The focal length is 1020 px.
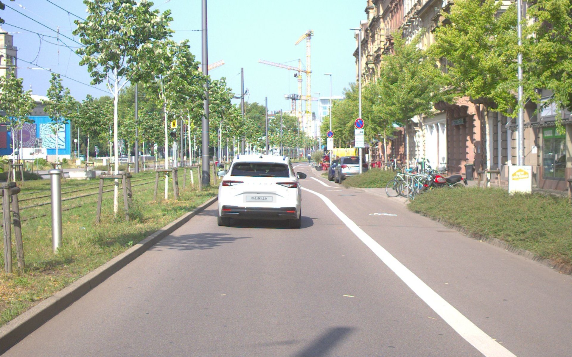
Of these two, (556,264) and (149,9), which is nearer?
(556,264)

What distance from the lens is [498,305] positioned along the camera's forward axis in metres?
11.0

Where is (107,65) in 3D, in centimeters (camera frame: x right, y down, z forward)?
(-381, -236, 2206)

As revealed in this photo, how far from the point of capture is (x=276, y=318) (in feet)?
31.8

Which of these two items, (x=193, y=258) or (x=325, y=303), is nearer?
(x=325, y=303)

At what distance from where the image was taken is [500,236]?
63.9 feet

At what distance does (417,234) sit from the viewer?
68.9 ft

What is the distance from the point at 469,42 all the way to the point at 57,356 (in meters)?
24.4

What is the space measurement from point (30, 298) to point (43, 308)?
2.34 ft

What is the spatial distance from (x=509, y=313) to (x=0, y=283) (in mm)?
5289

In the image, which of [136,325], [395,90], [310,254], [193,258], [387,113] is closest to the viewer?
[136,325]

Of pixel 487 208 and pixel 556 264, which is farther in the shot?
pixel 487 208

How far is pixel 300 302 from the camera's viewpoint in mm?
10806

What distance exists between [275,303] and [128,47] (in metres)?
11.6

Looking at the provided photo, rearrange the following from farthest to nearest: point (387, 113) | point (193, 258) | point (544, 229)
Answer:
point (387, 113), point (544, 229), point (193, 258)

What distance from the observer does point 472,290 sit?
12199mm

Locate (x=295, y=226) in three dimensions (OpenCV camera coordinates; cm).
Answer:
(24, 112, 2215)

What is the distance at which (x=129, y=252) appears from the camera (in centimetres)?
1475

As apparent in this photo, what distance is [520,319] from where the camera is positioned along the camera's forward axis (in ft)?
33.1

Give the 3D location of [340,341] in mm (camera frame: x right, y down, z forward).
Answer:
(469, 1380, 8488)

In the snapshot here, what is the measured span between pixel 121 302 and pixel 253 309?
1.35 m

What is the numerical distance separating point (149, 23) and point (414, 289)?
435 inches

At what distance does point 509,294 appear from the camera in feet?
39.0
